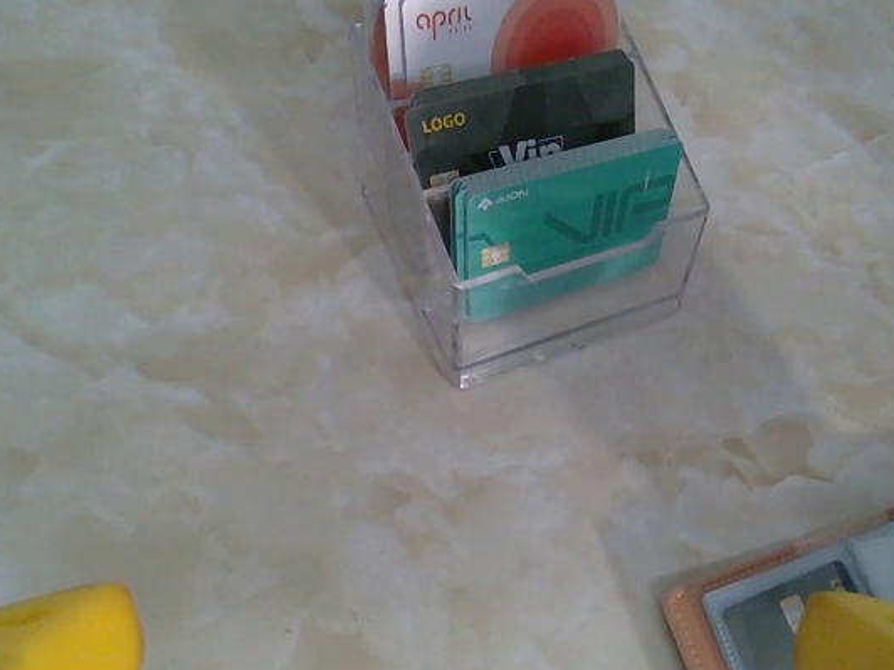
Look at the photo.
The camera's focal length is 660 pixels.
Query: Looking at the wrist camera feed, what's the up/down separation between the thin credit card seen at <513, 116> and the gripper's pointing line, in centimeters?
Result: 5.4 centimetres up
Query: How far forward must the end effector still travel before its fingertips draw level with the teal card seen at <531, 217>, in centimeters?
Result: 16.0 centimetres
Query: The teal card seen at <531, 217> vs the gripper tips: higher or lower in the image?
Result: higher
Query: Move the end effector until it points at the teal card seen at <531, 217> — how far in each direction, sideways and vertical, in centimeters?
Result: 2.2 centimetres right, 2.3 centimetres up
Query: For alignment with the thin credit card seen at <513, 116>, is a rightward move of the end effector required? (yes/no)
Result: yes
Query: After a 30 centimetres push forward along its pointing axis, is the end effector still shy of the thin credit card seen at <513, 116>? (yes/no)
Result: no
